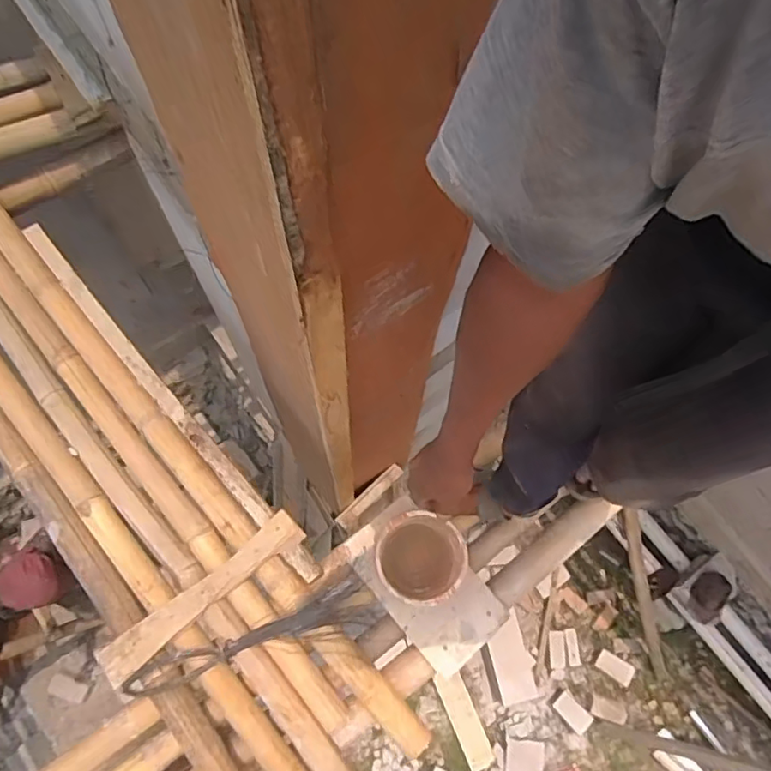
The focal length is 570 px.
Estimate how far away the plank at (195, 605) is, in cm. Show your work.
Edges: (105, 676), (292, 519)
Physical size ≈ 42.7 cm
Size in pixels = √((292 − 105)² + (676 − 519)²) = 244 px
Depth = focal length × physical size ÷ size in pixels = 570 × 42.7 ÷ 244 = 99.8 cm
